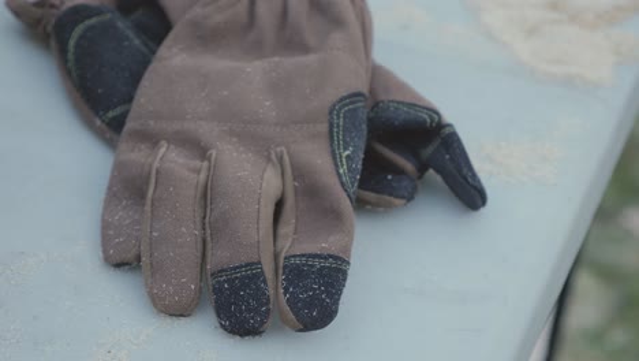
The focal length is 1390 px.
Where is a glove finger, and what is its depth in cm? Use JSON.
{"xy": [311, 239], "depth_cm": 63.3}
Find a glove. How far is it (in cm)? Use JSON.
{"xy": [411, 148], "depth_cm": 69.6}
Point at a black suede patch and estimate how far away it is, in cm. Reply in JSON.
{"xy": [103, 59], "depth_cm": 71.8}
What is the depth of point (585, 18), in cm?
83.6
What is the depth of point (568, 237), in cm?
67.7
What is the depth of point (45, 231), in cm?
65.1
